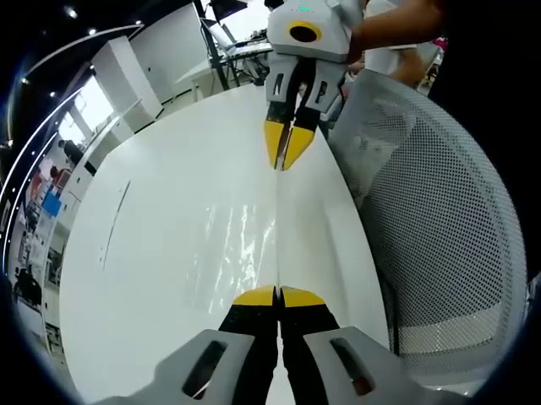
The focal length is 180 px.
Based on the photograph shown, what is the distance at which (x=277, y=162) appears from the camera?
7.44 inches

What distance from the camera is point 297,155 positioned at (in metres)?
0.18

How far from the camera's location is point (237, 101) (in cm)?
56.1

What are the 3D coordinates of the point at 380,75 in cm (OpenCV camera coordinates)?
(16.2, -20.0, 19.0)

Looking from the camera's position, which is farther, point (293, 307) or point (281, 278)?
point (281, 278)

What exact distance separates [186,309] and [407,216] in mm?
336

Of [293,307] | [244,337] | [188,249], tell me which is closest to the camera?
[244,337]

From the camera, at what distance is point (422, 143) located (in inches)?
6.31

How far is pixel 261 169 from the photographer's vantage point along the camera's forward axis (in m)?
0.33

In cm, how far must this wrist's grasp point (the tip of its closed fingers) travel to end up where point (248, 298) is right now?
3.7

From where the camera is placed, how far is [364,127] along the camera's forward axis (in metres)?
0.25

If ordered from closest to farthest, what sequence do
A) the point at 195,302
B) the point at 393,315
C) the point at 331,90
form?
1. the point at 331,90
2. the point at 393,315
3. the point at 195,302

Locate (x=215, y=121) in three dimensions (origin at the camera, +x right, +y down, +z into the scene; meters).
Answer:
(-0.190, -0.260, 0.501)

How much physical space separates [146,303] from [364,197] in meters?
0.42

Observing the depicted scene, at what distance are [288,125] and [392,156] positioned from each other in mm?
154

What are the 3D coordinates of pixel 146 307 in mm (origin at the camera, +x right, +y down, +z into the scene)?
(-231, 185, 215)

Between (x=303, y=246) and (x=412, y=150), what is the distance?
197 millimetres

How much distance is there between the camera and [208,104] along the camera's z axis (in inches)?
24.70

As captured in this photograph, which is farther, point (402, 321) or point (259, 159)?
point (259, 159)

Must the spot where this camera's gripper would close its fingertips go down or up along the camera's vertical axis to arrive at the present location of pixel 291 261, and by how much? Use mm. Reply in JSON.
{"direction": "down", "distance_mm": 25}

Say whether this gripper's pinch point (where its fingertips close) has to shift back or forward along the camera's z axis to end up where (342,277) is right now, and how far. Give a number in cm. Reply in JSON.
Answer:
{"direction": "forward", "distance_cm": 7.7}

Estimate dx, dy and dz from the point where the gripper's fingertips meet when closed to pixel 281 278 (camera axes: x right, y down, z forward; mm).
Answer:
(9, 46, 94)

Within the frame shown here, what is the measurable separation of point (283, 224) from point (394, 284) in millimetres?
187

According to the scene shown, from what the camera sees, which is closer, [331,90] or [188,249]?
[331,90]

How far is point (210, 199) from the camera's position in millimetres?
317

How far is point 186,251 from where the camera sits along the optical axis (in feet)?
0.87

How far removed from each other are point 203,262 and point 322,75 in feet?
0.96
